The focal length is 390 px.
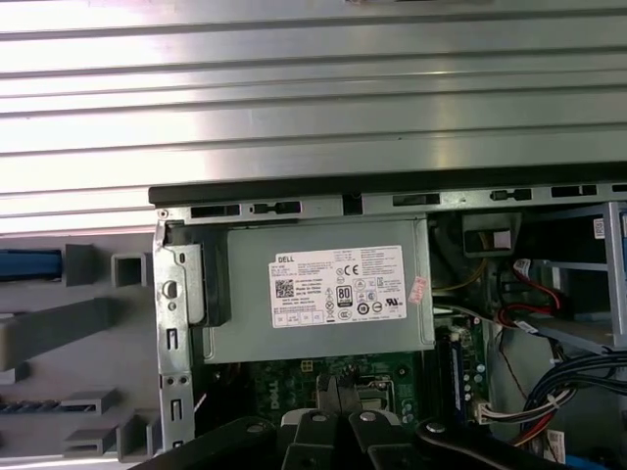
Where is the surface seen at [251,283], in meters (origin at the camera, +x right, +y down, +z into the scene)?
(-0.035, 0.024, 0.222)

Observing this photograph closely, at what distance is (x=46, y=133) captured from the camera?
0.378 meters

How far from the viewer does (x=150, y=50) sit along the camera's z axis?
0.382m

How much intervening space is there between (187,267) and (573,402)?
0.384 metres

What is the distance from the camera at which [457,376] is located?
340mm

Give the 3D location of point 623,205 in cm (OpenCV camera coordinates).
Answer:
(18.2, -2.1, 22.4)

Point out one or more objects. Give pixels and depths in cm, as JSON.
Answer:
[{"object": "power supply", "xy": [323, 295], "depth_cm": 22.3}, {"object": "grey fixture", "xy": [59, 324], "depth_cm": 29.0}]

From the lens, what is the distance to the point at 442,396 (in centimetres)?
35.5

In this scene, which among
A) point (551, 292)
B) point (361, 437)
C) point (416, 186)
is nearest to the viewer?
point (361, 437)

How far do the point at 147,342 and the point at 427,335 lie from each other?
27.0 cm

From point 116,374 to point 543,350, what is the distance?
0.405 m

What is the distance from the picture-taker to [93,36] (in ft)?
1.249

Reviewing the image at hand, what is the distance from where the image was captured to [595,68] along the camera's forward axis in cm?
39.0

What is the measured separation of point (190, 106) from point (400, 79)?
21.0 cm

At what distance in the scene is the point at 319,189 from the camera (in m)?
0.213

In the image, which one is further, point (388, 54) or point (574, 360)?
point (388, 54)

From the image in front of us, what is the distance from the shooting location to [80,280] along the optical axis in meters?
0.351

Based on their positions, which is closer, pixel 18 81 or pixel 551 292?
pixel 551 292
